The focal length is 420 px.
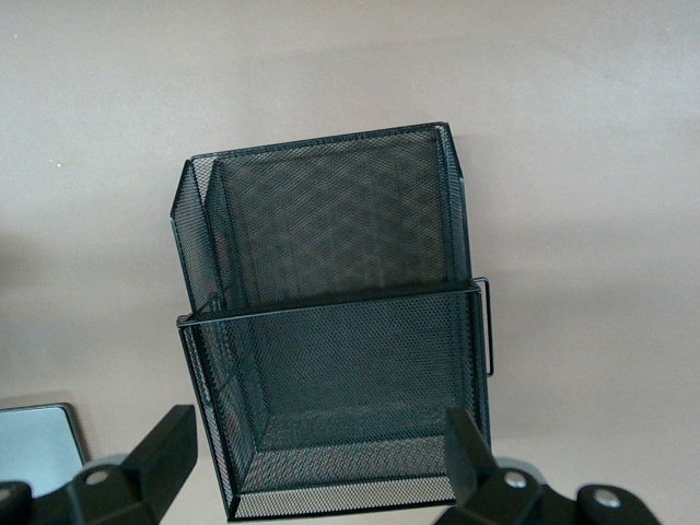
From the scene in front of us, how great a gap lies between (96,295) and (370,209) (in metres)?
0.34

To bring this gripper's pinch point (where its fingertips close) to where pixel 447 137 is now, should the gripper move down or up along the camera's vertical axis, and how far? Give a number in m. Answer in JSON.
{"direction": "up", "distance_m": 0.171}

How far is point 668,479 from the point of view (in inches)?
21.01

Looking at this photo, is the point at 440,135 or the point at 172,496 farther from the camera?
the point at 440,135

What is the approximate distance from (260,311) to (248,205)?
0.564 feet

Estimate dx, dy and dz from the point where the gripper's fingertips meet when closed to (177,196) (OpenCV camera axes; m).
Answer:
(-0.139, -0.118, 0.198)

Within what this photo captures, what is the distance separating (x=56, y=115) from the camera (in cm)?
45.8

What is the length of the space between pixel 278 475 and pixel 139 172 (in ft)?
1.18

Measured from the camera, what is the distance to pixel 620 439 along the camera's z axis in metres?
0.52

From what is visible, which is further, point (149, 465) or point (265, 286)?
point (265, 286)

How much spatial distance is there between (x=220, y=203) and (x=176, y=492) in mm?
360

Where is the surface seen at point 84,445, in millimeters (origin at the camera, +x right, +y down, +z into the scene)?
(-355, 240, 555)

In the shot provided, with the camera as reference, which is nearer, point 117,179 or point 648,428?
point 117,179

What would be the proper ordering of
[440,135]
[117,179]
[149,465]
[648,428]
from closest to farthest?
[149,465] < [440,135] < [117,179] < [648,428]

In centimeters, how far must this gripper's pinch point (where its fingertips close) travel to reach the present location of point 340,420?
37.5

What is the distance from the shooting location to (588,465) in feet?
1.75

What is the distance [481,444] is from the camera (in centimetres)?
12.3

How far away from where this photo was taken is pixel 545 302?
48.6 cm

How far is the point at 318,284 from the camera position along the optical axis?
1.607 ft

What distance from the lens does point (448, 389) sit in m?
0.51

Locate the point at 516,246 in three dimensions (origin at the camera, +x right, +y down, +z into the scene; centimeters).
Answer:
(18.3, -2.0, 47.2)

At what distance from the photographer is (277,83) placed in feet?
1.45

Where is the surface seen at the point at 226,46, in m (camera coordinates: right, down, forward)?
(-0.131, -0.226, 0.436)

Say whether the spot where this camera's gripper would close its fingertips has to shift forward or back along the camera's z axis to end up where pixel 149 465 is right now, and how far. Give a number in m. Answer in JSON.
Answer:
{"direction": "back", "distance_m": 0.050}

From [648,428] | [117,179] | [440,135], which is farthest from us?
[648,428]

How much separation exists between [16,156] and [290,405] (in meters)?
0.42

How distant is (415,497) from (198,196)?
0.35 metres
